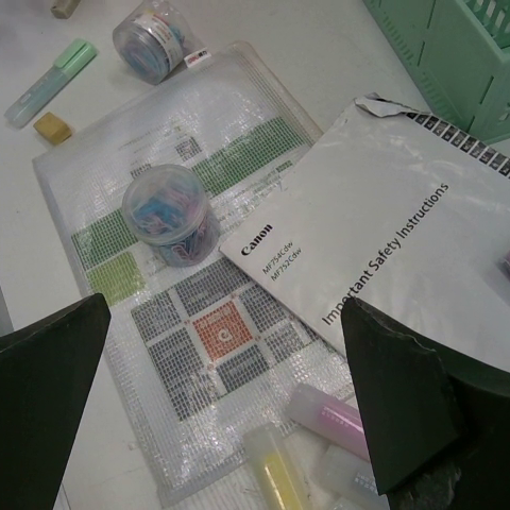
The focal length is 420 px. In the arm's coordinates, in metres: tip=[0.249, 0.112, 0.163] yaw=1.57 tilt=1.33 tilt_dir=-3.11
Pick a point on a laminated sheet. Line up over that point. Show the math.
Laminated sheet: pixel (209, 356)
Going straight down, the gripper lands at: (265, 377)
Error right in the picture: about -0.039 m
Error up in the picture: about 0.015 m
Picture right, in the arm's axes = (cos(yaw), sin(yaw)) = (cos(1.57), sin(1.57)) = (0.001, 1.000)
Picture up, in the arm's axes = (-sin(yaw), cos(yaw)) = (-1.000, 0.001)
Move = error right * picture right + error up * picture up = -0.039 * (0.001, 1.000) + 0.015 * (-1.000, 0.001) = (-0.015, -0.039) m
New position = tip + move = (0.249, 0.112) + (-0.015, -0.039) = (0.234, 0.073) m
Distance to move = sqrt((-0.015)^2 + (-0.039)^2) = 0.042 m
Lined up to begin with (within 0.02 m)? 0.042 >= 0.02, so no
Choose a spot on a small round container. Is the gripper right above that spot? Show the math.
Small round container: pixel (169, 215)
Going straight down, the gripper lands at: (265, 377)
Error right in the picture: about -0.060 m
Error up in the picture: about 0.103 m
Picture right, in the arm's axes = (cos(yaw), sin(yaw)) = (cos(1.57), sin(1.57)) = (0.001, 1.000)
Picture up, in the arm's axes = (-sin(yaw), cos(yaw)) = (-1.000, 0.001)
Move = error right * picture right + error up * picture up = -0.060 * (0.001, 1.000) + 0.103 * (-1.000, 0.001) = (-0.103, -0.060) m
New position = tip + move = (0.249, 0.112) + (-0.103, -0.060) = (0.146, 0.052) m
Distance to move = sqrt((-0.103)^2 + (-0.060)^2) = 0.119 m
Lined up (within 0.02 m)? 0.119 >= 0.02, so no
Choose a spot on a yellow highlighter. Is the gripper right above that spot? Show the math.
Yellow highlighter: pixel (282, 486)
Going straight down, the gripper lands at: (265, 377)
Error right in the picture: about 0.009 m
Error up in the picture: about -0.065 m
Picture right, in the arm's axes = (cos(yaw), sin(yaw)) = (cos(1.57), sin(1.57)) = (0.001, 1.000)
Picture up, in the arm's axes = (-sin(yaw), cos(yaw)) = (-1.000, 0.001)
Move = error right * picture right + error up * picture up = 0.009 * (0.001, 1.000) + (-0.065) * (-1.000, 0.001) = (0.065, 0.009) m
New position = tip + move = (0.249, 0.112) + (0.065, 0.009) = (0.314, 0.121) m
Distance to move = sqrt(0.065^2 + 0.009^2) = 0.066 m
Lined up (within 0.02 m)? 0.066 >= 0.02, so no
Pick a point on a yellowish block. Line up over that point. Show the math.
Yellowish block: pixel (51, 126)
Going straight down, the gripper lands at: (265, 377)
Error right in the picture: about -0.201 m
Error up in the picture: about 0.238 m
Picture right, in the arm's axes = (cos(yaw), sin(yaw)) = (cos(1.57), sin(1.57)) = (0.001, 1.000)
Picture up, in the arm's axes = (-sin(yaw), cos(yaw)) = (-1.000, 0.001)
Move = error right * picture right + error up * picture up = -0.201 * (0.001, 1.000) + 0.238 * (-1.000, 0.001) = (-0.238, -0.201) m
New position = tip + move = (0.249, 0.112) + (-0.238, -0.201) = (0.011, -0.089) m
Distance to move = sqrt((-0.238)^2 + (-0.201)^2) = 0.312 m
Lined up to begin with (within 0.02 m)? 0.312 >= 0.02, so no
